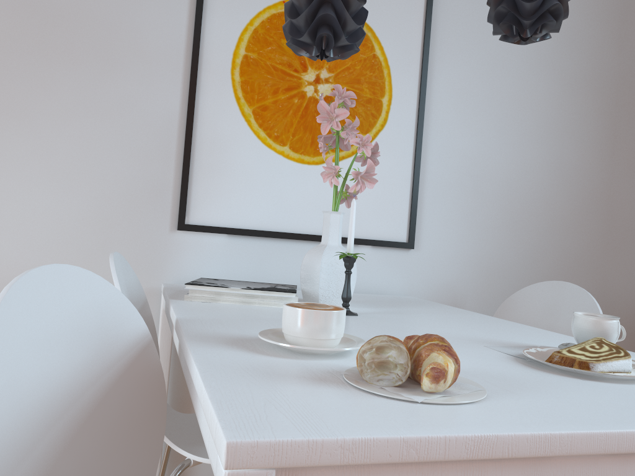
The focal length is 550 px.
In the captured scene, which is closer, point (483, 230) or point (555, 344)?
point (555, 344)

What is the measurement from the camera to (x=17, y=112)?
5.11 ft

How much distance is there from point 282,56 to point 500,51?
2.71 feet

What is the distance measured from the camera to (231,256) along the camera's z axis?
1733 mm

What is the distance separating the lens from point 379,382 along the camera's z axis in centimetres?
62

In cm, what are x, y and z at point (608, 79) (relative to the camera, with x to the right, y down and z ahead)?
(120, -59, 214)

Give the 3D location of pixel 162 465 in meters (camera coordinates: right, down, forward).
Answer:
(-0.37, 0.62, 1.47)

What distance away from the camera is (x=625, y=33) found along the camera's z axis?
2.16m

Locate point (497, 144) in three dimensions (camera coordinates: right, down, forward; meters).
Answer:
(0.71, -0.32, 2.00)

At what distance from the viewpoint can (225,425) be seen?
0.46 m

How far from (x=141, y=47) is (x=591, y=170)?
5.59 feet

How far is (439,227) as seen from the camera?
6.36ft

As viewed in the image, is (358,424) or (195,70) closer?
(358,424)

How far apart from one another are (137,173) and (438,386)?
50.6 inches

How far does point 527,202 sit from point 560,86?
0.47 m

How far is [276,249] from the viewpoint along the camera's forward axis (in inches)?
69.8

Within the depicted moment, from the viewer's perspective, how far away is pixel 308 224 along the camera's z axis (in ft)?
5.88

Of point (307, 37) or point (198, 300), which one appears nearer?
point (307, 37)

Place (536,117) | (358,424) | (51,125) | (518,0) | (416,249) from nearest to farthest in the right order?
(358,424)
(518,0)
(51,125)
(416,249)
(536,117)

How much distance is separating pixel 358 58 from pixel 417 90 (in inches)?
9.3

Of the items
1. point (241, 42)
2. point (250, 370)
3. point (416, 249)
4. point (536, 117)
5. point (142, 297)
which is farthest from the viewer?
point (536, 117)

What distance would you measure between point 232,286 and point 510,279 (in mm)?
1190

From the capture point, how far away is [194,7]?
1.69 metres
